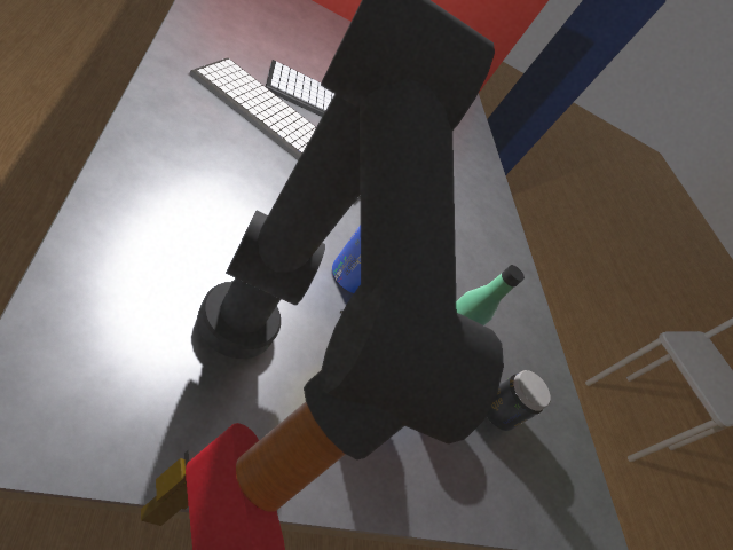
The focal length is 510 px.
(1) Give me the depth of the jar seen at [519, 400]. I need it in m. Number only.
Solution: 0.833
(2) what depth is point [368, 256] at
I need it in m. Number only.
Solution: 0.347
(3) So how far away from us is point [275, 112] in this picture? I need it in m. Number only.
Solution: 1.103
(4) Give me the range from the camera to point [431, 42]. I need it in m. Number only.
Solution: 0.335
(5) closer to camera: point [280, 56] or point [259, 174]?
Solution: point [259, 174]
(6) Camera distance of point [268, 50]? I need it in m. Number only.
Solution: 1.283
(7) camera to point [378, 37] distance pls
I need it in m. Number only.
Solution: 0.328
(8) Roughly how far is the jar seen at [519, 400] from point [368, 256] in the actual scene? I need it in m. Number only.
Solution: 0.588
